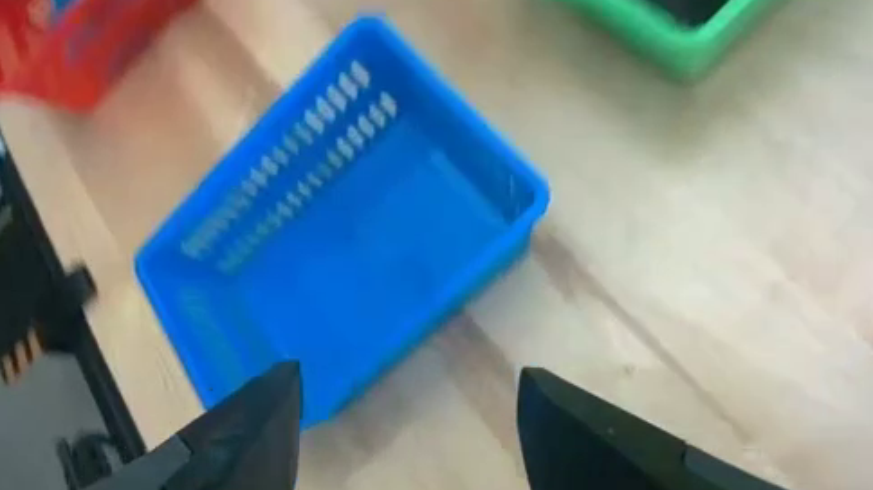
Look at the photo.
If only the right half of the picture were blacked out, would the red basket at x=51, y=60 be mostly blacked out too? no
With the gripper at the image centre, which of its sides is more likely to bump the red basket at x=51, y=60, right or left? left
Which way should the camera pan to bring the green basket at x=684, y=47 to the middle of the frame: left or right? right
